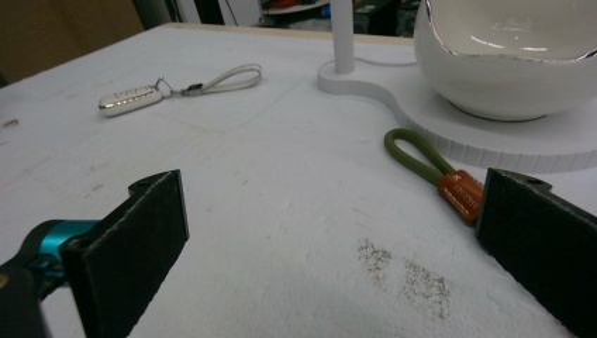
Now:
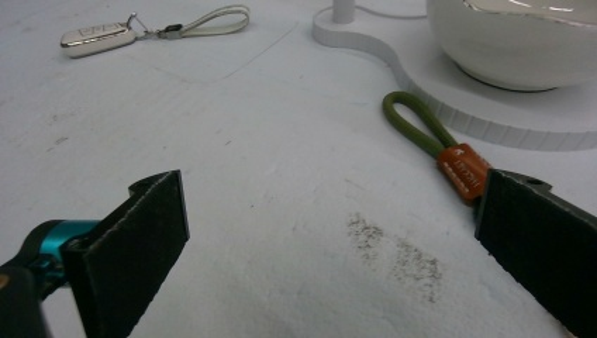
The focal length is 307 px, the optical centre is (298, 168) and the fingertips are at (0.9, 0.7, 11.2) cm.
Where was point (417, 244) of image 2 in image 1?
[424, 264]
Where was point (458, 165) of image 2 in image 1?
[457, 189]
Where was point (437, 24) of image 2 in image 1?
[426, 69]
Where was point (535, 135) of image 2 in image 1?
[528, 159]
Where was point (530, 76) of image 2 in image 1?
[516, 107]
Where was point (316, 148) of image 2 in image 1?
[325, 183]
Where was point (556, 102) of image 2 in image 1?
[544, 128]
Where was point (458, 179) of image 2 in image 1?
[458, 203]
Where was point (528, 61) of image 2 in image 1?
[510, 93]
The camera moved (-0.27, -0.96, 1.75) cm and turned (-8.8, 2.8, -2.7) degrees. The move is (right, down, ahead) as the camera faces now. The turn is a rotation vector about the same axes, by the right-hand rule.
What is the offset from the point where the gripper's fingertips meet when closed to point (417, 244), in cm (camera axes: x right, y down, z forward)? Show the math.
Same point in image 1: (424, 264)
Lens distortion: small
Without the rotation = (424, 264) rotated by (8.8, -2.8, 2.7) degrees = (399, 218)
Parallax in y = 218 - 244 = -26 px
Pixels from centre = 218 - 168 = 50 px
Depth = (focal length * move down - pixels from centre * move ahead) / parallax = (307 * (-0.96) - 50 * 1.75) / (-26) = (-294.72 - 87.5) / (-26) = -382.22 / (-26) = 14.7 cm
Right of the camera = (x - centre x) * depth / focal length = (417 - 298) * 14.7 / 307 = 5.7 cm
Down from the camera = (y - centre y) * depth / focal length = (244 - 168) * 14.7 / 307 = 3.6 cm
From the fingertips = (right, down, depth) - fingertips = (5.7, 3.6, 14.7) - (0.9, 0.7, 11.2) = (4.8, 2.9, 3.5) cm
Between the fingers? no
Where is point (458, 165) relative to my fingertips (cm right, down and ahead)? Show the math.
Same point in image 1: (457, 189)
Lens distortion: small
Without the rotation = (457, 189) rotated by (8.8, -2.8, 2.7) degrees = (438, 149)
Parallax in x = 438 - 458 = -20 px
Pixels from centre = 438 - 298 = 140 px
Depth = (focal length * move right - pixels from centre * move ahead) / parallax = (307 * (-0.27) - 140 * 1.75) / (-20) = (-82.89 - 245) / (-20) = -327.89 / (-20) = 16.4 cm
Right of the camera = (x - centre x) * depth / focal length = (458 - 298) * 16.4 / 307 = 8.5 cm
Down from the camera = (y - centre y) * depth / focal length = (165 - 168) * 16.4 / 307 = -0.2 cm
From the fingertips = (right, down, depth) - fingertips = (8.5, -0.2, 16.4) - (0.9, 0.7, 11.2) = (7.6, -0.9, 5.2) cm
Between the fingers? no
